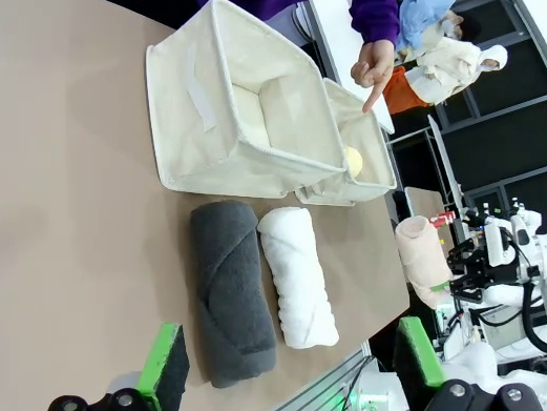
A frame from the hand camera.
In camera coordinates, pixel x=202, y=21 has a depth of 17.3 inches.
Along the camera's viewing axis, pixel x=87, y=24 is 16.3 inches out.
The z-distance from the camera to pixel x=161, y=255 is 16.6 inches.
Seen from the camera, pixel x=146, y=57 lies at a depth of 19.2 inches.
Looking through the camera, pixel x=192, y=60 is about 17.6 inches away.
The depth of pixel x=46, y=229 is 12.4 inches.
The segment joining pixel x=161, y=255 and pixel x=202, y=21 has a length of 11.5 inches.
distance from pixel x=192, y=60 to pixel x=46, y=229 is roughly 10.5 inches
